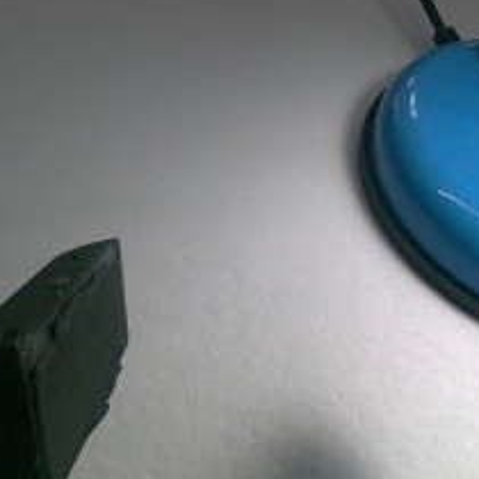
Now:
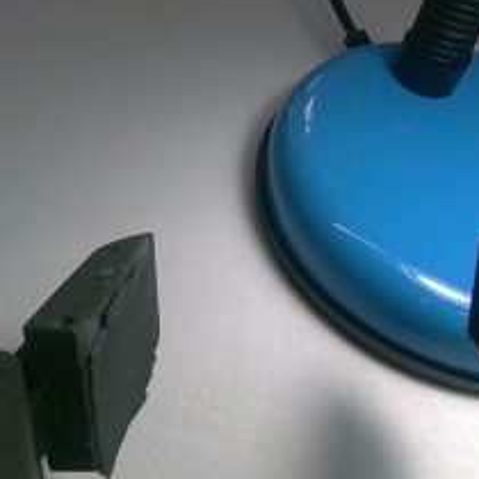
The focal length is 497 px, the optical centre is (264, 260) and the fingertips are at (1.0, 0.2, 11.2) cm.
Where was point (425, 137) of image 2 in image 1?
out of view
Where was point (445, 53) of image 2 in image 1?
out of view
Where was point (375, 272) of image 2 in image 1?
[473, 233]
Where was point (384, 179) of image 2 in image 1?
out of view
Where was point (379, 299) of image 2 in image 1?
[478, 259]
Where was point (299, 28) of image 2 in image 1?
[388, 26]
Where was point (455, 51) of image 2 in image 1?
out of view
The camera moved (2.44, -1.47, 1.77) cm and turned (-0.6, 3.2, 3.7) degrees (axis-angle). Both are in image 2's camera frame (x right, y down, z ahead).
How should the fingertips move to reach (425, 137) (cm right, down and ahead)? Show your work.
Match in image 1: out of view, so can't triangulate
Estimated depth ≈ 15.6 cm
Right of the camera = (x - centre x) * depth / focal length = (425 - 264) * 15.6 / 497 = 5.1 cm
Down from the camera = (y - centre y) * depth / focal length = (137 - 260) * 15.6 / 497 = -3.9 cm
Offset = (right, down, depth) - fingertips = (5.1, -3.9, 15.6) - (1.0, 0.2, 11.2) = (4.1, -4.1, 4.4) cm
Between the fingers? no
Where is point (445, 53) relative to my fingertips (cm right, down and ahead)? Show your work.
Match in image 1: out of view, so can't triangulate
Estimated depth ≈ 15.9 cm
Right of the camera = (x - centre x) * depth / focal length = (445 - 264) * 15.9 / 497 = 5.8 cm
Down from the camera = (y - centre y) * depth / focal length = (53 - 260) * 15.9 / 497 = -6.6 cm
Offset = (right, down, depth) - fingertips = (5.8, -6.6, 15.9) - (1.0, 0.2, 11.2) = (4.8, -6.8, 4.7) cm
Between the fingers? no
